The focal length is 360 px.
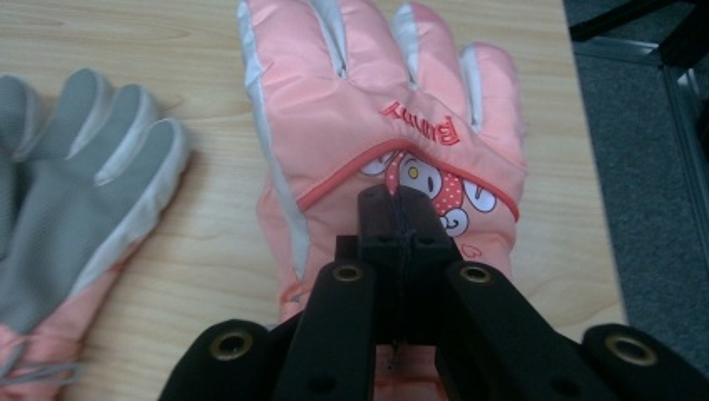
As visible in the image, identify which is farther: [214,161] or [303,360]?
[214,161]

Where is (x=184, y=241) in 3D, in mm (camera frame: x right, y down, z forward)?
(-95, 23, 204)

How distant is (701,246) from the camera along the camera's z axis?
0.90 m

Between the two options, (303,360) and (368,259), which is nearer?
(303,360)

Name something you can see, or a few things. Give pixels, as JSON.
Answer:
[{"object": "pink ski glove", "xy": [377, 109]}]

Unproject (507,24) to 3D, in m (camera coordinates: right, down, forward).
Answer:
(0.123, -0.141, 0.290)

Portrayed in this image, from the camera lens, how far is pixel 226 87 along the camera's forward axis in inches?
9.92

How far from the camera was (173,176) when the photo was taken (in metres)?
0.20

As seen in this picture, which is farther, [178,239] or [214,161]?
[214,161]

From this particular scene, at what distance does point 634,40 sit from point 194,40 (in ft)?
4.76

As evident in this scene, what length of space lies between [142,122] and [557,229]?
0.25 metres

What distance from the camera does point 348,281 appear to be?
69 mm

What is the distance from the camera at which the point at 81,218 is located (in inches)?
6.91

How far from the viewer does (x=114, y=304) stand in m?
0.19

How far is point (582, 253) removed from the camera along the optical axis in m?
0.21

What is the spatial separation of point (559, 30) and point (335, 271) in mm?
311

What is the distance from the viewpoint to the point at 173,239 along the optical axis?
20.4 centimetres

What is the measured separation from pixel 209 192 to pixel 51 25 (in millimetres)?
203
